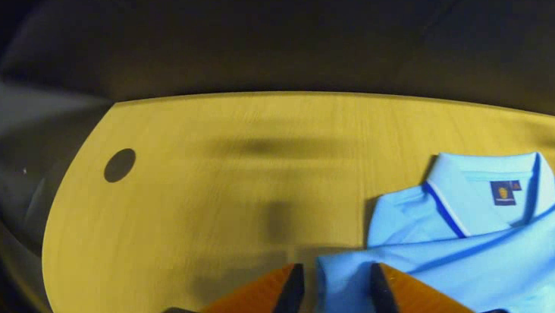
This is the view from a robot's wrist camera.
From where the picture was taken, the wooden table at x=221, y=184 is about 9 inches away.
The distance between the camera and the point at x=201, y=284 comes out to 7 inches.
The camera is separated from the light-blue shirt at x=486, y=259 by 4 inches.
